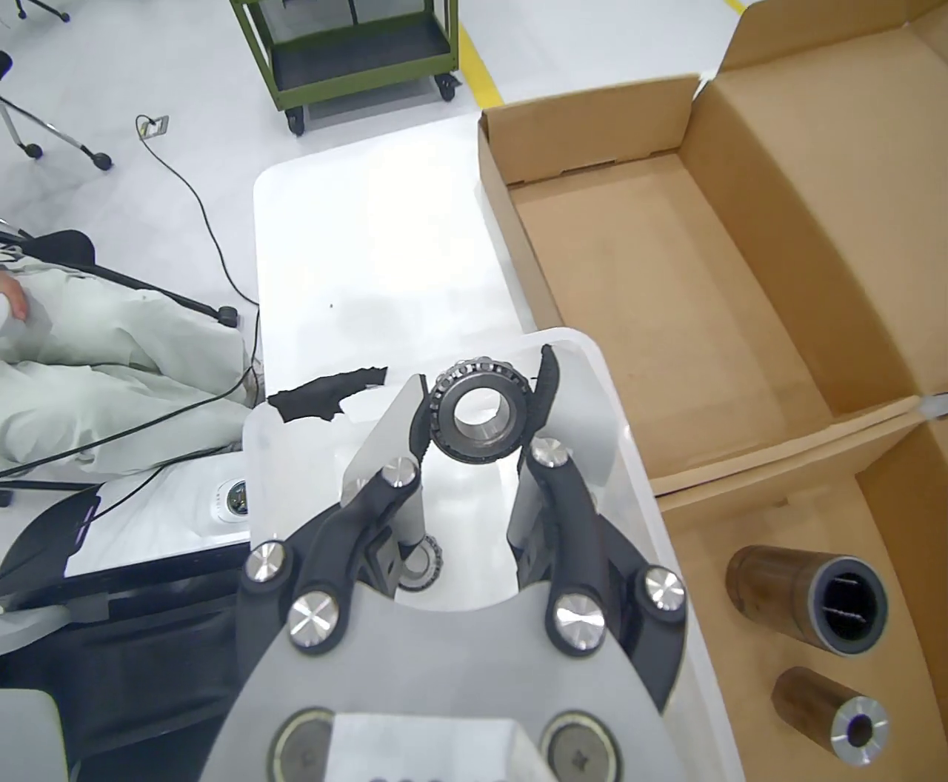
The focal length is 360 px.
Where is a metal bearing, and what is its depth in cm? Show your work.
Position in the image: (472, 443)
Opposite edges: (470, 462), (487, 357)
Size in the image = sqrt((487 - 470)^2 + (462 - 357)^2) = 106 px
Actual size: about 3.6 cm
Depth = focal length * actual size / size in the image = 360 * 3.6 / 106 = 12.2 cm
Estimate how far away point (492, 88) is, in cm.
127.7
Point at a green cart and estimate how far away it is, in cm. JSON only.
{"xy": [311, 52], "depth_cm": 119.0}
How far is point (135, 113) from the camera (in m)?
1.347
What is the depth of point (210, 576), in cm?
54.3
